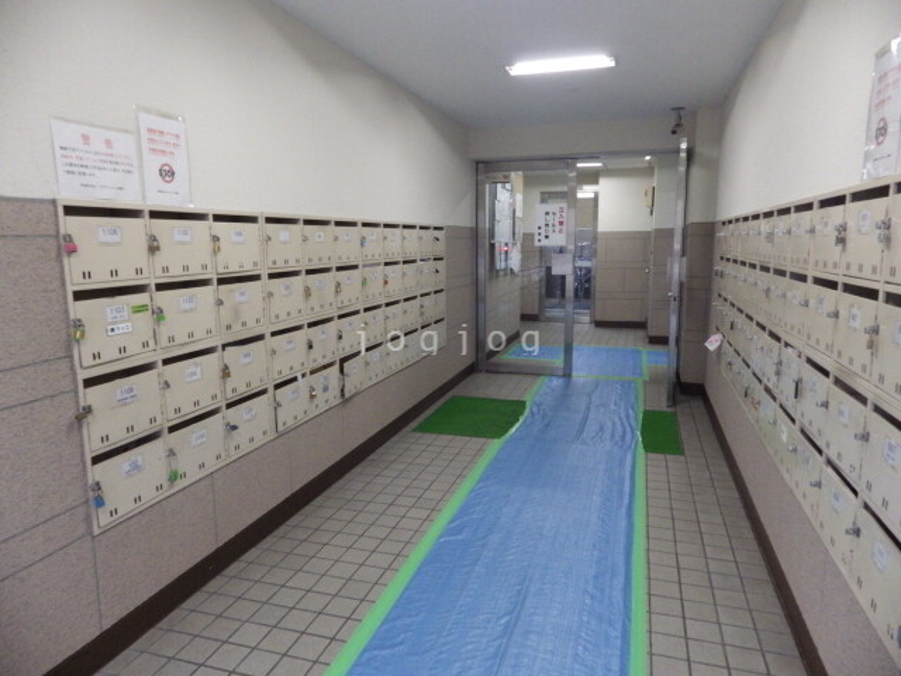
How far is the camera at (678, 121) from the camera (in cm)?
465.3
